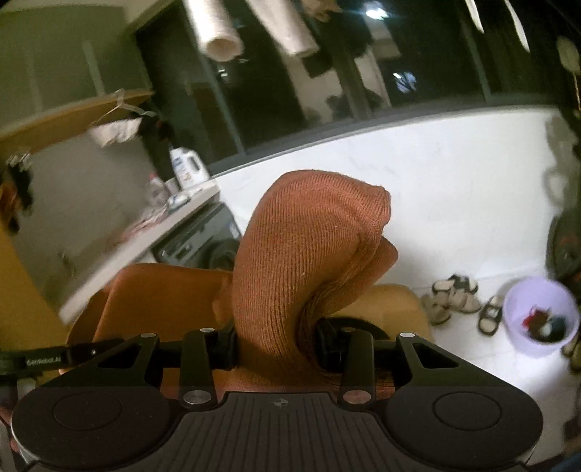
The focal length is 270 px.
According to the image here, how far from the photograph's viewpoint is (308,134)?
1.370 meters

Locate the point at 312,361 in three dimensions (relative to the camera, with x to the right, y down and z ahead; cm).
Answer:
(1.4, 4.2, 10.1)

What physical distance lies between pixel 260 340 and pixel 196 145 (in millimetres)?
1744

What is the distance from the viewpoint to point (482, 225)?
1159mm

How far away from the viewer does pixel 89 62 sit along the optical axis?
37.87 inches

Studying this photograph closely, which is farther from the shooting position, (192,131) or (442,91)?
(192,131)

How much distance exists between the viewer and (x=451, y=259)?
1337mm

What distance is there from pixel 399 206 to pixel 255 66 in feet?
3.570

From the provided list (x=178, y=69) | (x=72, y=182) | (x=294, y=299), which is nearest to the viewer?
(x=294, y=299)

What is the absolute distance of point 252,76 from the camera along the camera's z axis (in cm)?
128.5

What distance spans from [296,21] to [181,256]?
3.885ft

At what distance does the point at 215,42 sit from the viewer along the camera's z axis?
2.086 ft

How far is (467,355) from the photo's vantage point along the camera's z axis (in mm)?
1025

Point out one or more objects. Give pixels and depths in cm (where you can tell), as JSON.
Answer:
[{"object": "purple basin", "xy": [541, 316]}, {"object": "yellow chair seat", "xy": [396, 303], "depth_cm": 50.4}]

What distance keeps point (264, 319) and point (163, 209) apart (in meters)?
1.534

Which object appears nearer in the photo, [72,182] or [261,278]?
[261,278]

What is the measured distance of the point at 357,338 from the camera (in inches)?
3.46

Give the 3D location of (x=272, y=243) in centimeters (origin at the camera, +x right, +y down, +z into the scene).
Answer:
(-0.2, -0.4, 10.2)
